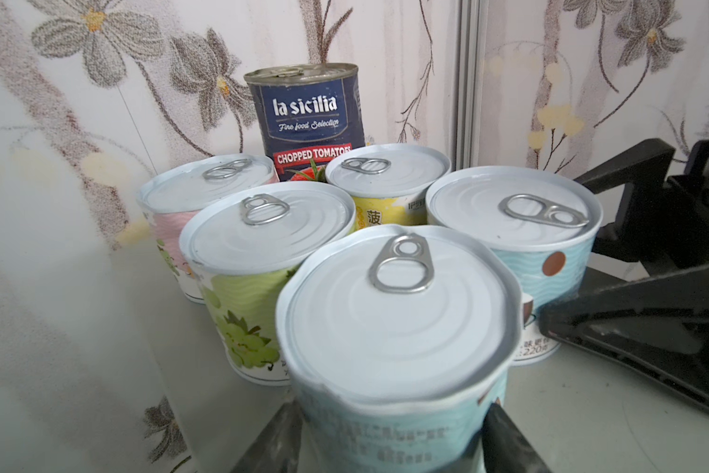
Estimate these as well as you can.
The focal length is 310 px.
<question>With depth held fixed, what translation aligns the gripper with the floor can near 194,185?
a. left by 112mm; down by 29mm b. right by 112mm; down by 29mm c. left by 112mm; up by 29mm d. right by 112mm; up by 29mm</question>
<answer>c. left by 112mm; up by 29mm</answer>
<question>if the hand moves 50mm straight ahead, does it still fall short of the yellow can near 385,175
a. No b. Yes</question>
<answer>b. Yes</answer>
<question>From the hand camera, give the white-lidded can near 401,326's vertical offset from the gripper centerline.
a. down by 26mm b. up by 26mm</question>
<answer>b. up by 26mm</answer>
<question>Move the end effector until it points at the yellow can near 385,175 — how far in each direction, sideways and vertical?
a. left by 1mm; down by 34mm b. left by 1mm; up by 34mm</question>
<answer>b. left by 1mm; up by 34mm</answer>
